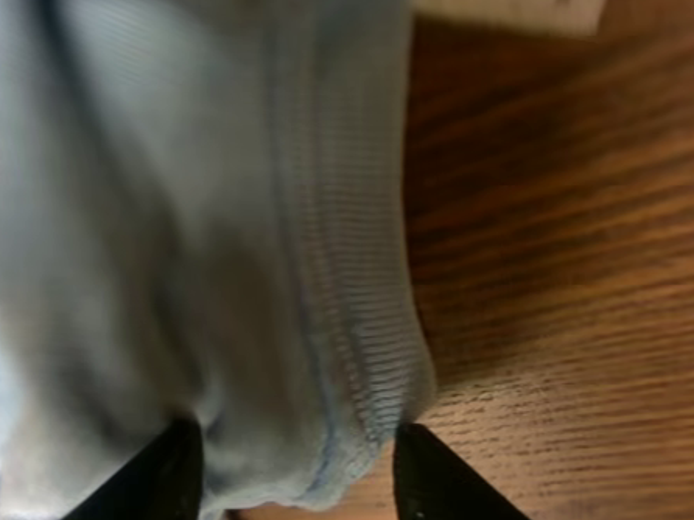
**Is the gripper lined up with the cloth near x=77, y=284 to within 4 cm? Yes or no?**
No.

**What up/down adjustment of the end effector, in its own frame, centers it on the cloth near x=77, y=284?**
Up by 2.6 cm.

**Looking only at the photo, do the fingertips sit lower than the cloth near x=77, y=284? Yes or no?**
Yes.

